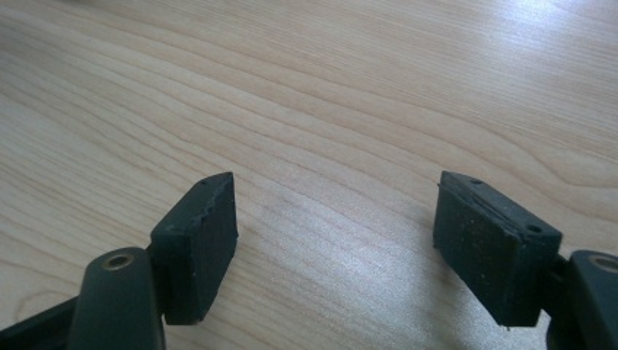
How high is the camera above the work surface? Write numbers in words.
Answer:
Eleven centimetres
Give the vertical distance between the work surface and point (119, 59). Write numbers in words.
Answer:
Zero centimetres
